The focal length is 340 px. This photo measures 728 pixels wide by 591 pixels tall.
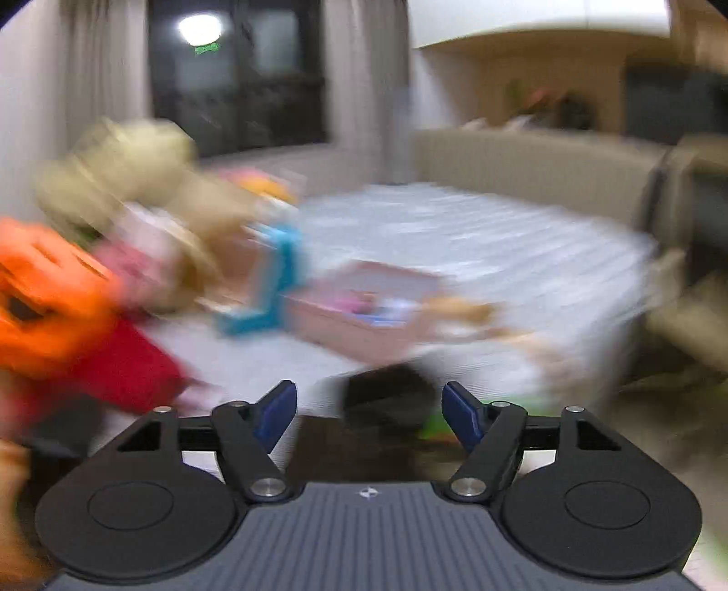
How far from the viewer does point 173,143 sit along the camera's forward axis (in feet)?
2.59

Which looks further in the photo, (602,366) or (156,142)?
(156,142)

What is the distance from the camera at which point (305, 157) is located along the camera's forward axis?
8.078 ft

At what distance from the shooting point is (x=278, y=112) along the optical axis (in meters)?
2.23

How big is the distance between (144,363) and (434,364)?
44.2cm

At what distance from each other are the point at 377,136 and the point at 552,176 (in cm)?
175.0

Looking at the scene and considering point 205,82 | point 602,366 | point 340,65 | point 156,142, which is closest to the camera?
point 602,366

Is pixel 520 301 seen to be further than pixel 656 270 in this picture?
No

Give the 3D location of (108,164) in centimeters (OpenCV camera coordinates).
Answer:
(-73.1, -40.4, 67.7)

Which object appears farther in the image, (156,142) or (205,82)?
(205,82)

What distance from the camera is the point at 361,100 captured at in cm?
240.3

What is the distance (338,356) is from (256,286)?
0.612 feet

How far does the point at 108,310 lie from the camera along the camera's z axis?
0.46 meters

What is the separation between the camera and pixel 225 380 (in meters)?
0.47

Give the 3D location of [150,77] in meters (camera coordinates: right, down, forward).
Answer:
(-1.573, -1.667, 1.623)

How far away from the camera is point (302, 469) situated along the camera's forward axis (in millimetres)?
307

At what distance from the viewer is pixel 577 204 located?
1.11 m

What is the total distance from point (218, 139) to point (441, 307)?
7.891 ft

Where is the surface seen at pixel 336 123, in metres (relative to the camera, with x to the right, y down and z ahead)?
(-0.258, -1.493, 2.439)

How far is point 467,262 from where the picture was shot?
0.79m

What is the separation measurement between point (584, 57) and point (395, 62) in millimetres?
1648

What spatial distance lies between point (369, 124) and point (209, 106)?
1286 mm

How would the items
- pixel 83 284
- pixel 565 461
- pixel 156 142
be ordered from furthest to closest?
pixel 156 142
pixel 83 284
pixel 565 461
